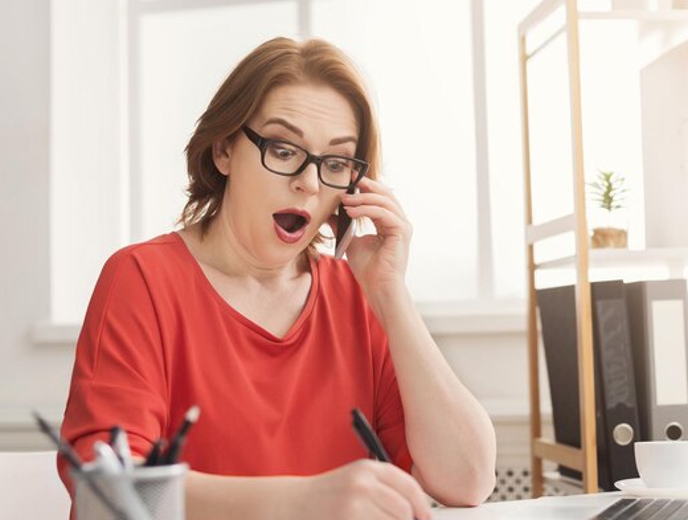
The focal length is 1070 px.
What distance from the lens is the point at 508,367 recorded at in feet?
8.55

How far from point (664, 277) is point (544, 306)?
0.47 metres

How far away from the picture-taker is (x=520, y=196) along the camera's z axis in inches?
112

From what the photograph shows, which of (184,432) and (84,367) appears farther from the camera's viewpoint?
(84,367)

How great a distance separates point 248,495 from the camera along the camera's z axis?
1.17m

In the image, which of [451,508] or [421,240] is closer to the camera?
[451,508]

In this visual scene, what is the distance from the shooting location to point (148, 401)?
141 cm

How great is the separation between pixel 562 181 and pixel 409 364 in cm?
130

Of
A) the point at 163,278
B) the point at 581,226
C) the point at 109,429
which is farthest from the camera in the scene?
the point at 581,226

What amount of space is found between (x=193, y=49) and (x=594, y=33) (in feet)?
3.67

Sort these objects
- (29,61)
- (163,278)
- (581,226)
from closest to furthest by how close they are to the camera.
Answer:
1. (163,278)
2. (581,226)
3. (29,61)

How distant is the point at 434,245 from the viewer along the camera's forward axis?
2.86 m

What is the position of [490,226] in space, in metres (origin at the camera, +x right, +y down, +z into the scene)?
(0.39, -0.09, 2.82)

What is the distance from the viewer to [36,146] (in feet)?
9.32

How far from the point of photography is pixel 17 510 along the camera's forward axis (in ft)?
5.38

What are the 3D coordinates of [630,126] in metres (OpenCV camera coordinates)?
(0.72, -0.34, 2.68)

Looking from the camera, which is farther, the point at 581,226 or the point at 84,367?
the point at 581,226

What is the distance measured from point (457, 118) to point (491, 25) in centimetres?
26

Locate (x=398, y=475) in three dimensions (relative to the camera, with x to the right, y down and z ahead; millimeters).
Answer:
(57, 223, 1110)

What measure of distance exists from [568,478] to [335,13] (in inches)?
56.1

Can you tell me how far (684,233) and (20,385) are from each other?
1.71 meters

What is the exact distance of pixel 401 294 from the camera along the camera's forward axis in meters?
1.69

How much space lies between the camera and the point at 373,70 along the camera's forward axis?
291 centimetres
